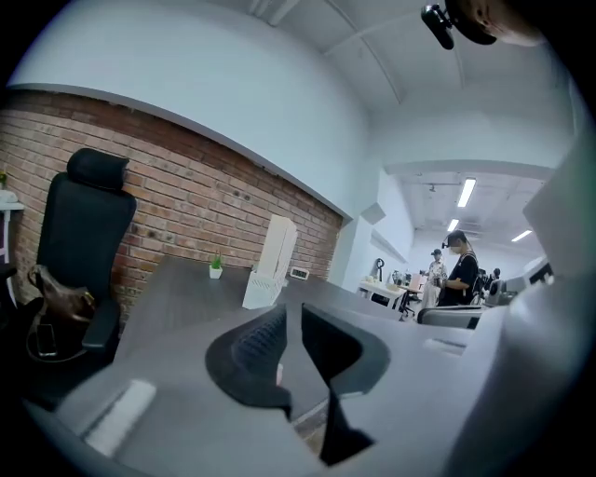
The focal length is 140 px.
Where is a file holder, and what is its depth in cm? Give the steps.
Pixel: (272, 263)
Endpoints: (256, 308), (286, 218)
Size in the image = √((286 - 256)² + (308 - 218)²) = 95 px
Real size ≈ 30.6 cm
Distance = focal length × real size / size in the image = 140 × 30.6 / 95 = 45.1 cm
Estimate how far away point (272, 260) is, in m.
0.432
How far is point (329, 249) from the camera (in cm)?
143.0
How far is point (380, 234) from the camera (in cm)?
196.4
